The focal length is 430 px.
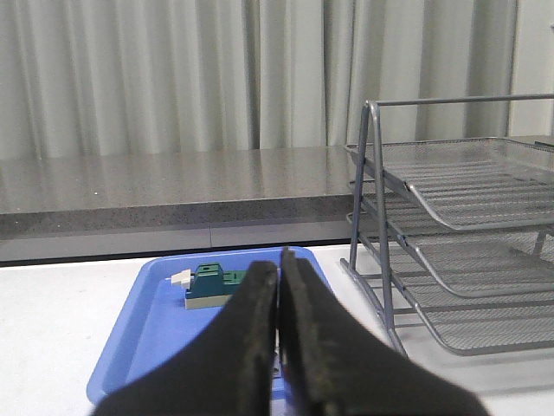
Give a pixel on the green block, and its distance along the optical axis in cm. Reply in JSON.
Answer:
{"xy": [213, 287], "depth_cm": 55.6}

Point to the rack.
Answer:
(467, 251)

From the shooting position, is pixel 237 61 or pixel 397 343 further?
pixel 237 61

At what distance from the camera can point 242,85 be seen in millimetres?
1209

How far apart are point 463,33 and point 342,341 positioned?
140.6cm

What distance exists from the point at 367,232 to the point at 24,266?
56.4 centimetres

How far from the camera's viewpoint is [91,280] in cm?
65.4

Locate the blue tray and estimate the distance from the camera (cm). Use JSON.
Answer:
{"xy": [148, 329], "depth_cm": 51.7}

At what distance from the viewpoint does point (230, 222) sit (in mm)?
737

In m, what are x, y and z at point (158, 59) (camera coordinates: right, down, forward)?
(-0.326, -0.359, 1.176)

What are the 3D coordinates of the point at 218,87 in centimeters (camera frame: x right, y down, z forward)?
(-17.1, -29.6, 123.6)

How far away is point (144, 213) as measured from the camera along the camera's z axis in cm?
71.5

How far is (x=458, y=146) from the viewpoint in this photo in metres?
0.718

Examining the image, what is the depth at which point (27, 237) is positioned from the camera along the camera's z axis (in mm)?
710

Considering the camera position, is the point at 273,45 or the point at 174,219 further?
the point at 273,45

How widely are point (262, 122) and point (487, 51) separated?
2.366ft

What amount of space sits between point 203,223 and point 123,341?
29.5cm

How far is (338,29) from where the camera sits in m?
1.210

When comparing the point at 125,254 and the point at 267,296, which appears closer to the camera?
the point at 267,296

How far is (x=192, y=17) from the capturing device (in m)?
1.142
